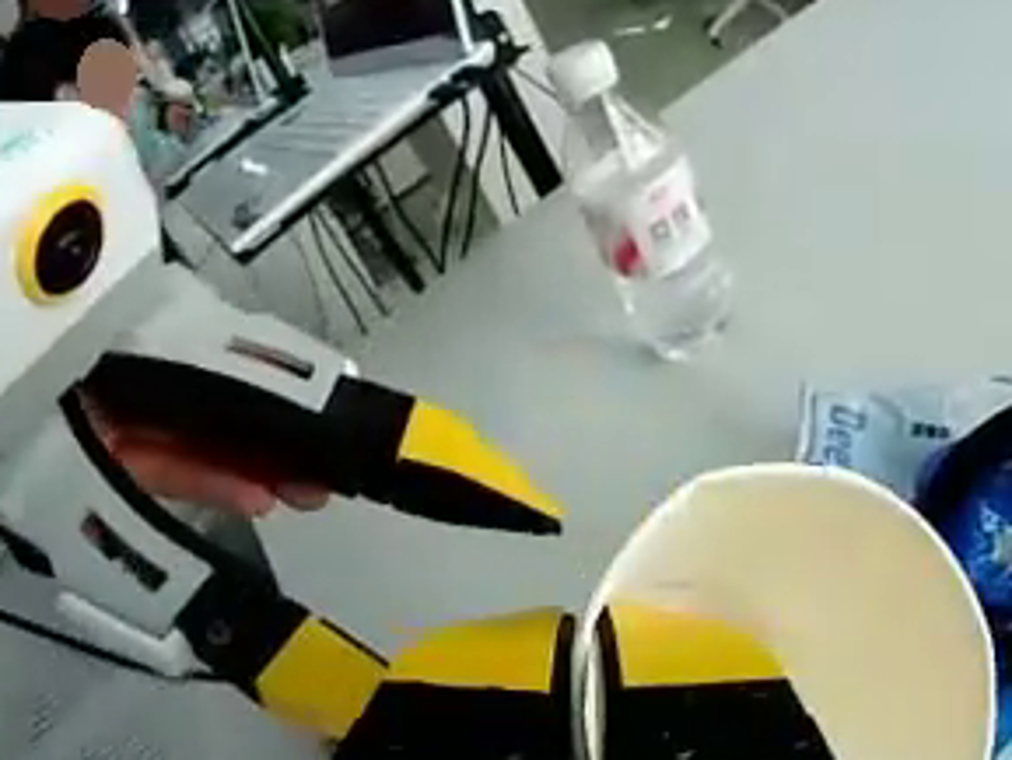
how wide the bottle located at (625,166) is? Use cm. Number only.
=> 5.4
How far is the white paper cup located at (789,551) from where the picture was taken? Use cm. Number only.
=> 11.3
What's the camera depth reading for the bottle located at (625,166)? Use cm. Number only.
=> 33.9
